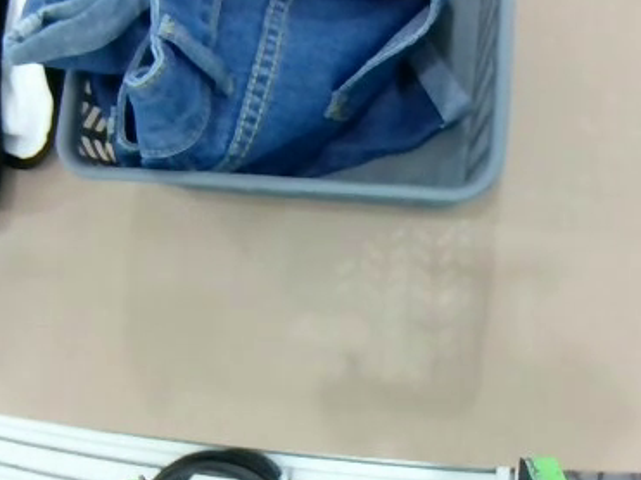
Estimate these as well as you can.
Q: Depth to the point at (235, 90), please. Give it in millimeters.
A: The point at (235, 90) sits about 310 mm away.
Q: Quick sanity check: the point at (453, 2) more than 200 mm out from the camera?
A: yes
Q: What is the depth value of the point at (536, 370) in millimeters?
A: 380 mm or so.
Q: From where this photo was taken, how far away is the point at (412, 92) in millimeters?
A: Its depth is about 387 mm.
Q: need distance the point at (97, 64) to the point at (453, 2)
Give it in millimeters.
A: About 235 mm, straight-line.
